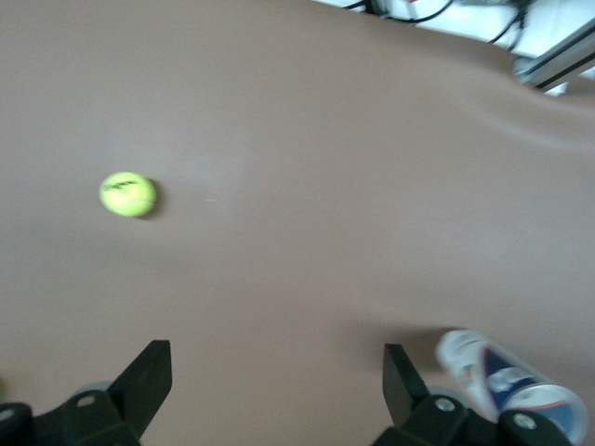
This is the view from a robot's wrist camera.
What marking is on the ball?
Logo
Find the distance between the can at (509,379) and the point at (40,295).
Approx. 699 millimetres
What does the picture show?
A tennis ball and a can lie on a plain light brown surface, with black gripper fingers at the bottom edge.
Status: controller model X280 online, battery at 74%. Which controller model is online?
The controller model online is X280.
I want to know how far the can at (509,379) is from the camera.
Approx. 392 millimetres
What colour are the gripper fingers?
Black
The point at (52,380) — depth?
Approx. 601 millimetres
